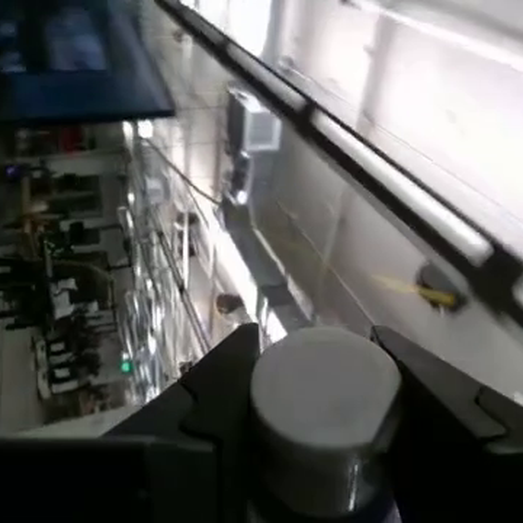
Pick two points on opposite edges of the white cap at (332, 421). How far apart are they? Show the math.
True size ≈ 2.4 cm
Edge pixels: (253, 414), (394, 428)
Size in pixels = √((394 − 253)² + (428 − 414)²) = 142 px
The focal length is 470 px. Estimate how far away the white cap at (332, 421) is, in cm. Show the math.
Distance = focal length × true size ÷ size in pixels = 470 × 2.4 ÷ 142 = 7.9 cm
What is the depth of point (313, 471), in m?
0.077
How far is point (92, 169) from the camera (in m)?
5.197
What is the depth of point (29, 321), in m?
5.069
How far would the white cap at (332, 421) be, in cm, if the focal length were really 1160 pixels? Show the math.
Distance = focal length × true size ÷ size in pixels = 1160 × 2.4 ÷ 142 = 19.6 cm
